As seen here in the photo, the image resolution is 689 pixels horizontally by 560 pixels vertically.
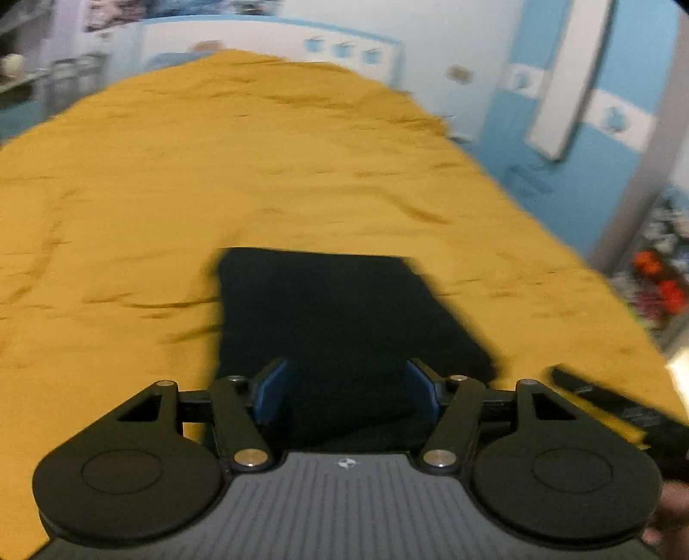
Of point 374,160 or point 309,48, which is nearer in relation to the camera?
point 374,160

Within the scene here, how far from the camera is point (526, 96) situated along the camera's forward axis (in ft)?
5.08

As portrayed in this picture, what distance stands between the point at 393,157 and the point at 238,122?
0.42 meters

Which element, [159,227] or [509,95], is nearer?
[159,227]

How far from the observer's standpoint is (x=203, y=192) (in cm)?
40.1

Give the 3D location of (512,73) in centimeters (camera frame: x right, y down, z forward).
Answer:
(115.3, -146.3, 163.5)

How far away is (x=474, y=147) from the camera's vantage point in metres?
2.12

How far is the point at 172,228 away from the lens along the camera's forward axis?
0.32 m

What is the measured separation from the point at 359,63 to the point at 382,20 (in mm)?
343

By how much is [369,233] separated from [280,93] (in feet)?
3.31

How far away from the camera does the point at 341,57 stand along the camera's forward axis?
152.0cm

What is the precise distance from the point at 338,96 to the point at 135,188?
1059mm

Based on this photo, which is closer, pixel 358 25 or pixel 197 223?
pixel 197 223

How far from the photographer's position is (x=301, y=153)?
2.007 ft

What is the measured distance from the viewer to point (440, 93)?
71.01 inches

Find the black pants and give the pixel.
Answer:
(344, 318)

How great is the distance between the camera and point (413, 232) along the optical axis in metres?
0.43

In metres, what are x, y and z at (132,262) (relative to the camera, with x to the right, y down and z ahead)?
(-0.210, -0.024, 0.269)
